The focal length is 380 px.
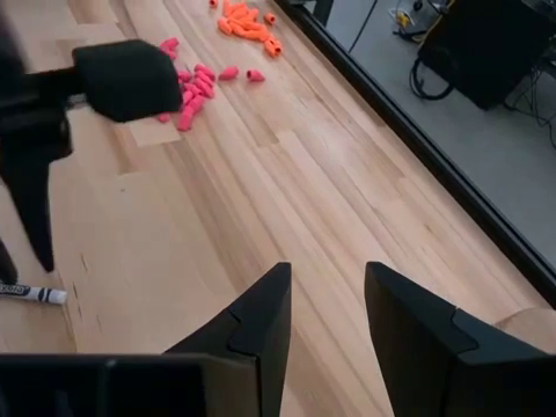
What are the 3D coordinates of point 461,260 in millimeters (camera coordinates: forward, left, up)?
(361, -182, -51)

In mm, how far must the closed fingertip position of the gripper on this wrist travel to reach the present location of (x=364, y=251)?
239

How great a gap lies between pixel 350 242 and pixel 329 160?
10.3 centimetres

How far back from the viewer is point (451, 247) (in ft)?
1.21

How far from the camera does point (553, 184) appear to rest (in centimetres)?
191.0

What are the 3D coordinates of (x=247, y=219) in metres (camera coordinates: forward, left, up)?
(0.330, 0.026, -0.010)

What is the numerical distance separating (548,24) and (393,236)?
218.5 centimetres

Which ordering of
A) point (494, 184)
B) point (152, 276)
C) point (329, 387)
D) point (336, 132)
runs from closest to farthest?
1. point (329, 387)
2. point (152, 276)
3. point (336, 132)
4. point (494, 184)

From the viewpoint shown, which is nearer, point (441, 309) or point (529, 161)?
point (441, 309)

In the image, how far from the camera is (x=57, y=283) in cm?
26.0

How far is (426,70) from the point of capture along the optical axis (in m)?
2.29

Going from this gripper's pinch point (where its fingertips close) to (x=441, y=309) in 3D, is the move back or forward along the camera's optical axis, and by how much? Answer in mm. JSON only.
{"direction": "back", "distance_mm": 36}

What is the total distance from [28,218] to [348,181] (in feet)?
0.94

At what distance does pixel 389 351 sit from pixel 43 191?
167mm

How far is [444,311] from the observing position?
0.236 ft

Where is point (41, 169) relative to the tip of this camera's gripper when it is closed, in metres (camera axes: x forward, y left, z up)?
(0.063, 0.121, 0.036)

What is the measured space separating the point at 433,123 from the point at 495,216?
1.78 m

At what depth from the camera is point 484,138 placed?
202.2cm

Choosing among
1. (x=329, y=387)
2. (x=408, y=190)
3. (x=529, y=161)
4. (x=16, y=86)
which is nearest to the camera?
(x=16, y=86)

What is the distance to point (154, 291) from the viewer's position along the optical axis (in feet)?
0.89

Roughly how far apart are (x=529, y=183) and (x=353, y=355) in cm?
204.0

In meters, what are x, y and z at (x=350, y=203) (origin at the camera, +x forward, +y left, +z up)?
(0.371, -0.073, 0.005)

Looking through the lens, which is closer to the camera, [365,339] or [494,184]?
[365,339]

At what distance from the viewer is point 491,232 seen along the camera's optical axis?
0.39 meters

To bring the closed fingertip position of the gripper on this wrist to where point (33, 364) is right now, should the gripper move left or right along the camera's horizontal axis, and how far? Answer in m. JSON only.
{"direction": "left", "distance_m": 0.039}

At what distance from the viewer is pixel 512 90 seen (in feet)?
7.54

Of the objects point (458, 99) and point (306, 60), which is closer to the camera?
point (306, 60)
